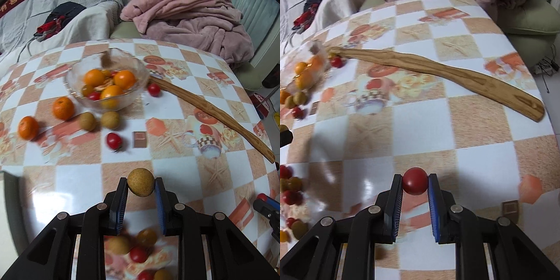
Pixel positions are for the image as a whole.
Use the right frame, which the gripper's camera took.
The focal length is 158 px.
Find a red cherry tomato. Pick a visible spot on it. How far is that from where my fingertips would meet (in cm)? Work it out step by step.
Where the fingertips would meet: at (415, 183), depth ≈ 12.9 cm
Red cherry tomato: at (415, 180), depth ≈ 10.4 cm
Ahead = object depth − fingertip depth = 10.4 − 12.9 = -2.5 cm
Right of the fingertips ≈ 0.0 cm
Down from the fingertips ≈ -0.9 cm
Straight-line distance = √(ahead² + right² + down²) = √((-2.5)² + 0.0² + (-0.9)²) = 2.7 cm
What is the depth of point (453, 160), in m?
0.15
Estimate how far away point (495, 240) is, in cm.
5.4
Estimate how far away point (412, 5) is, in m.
0.28
